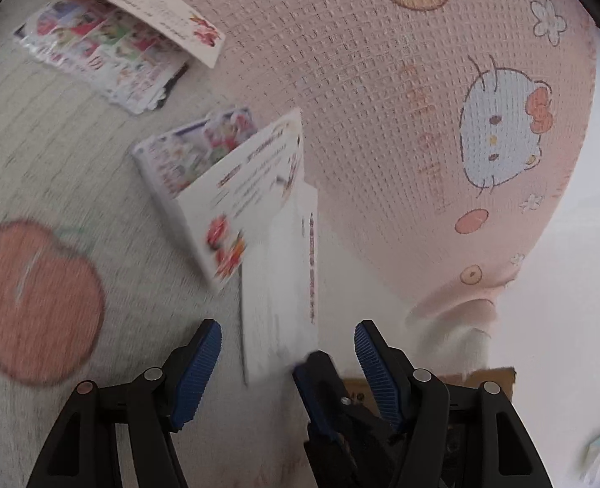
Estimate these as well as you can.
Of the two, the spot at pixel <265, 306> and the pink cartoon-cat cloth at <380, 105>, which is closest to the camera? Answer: Should be the spot at pixel <265, 306>.
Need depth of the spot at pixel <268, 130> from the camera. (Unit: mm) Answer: 128 mm.
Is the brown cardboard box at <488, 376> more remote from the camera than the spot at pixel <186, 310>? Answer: yep
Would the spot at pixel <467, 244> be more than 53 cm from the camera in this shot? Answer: nope
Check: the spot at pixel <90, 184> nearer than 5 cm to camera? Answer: nope
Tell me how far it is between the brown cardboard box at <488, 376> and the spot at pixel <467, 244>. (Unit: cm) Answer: Somewhere around 27.8 cm.
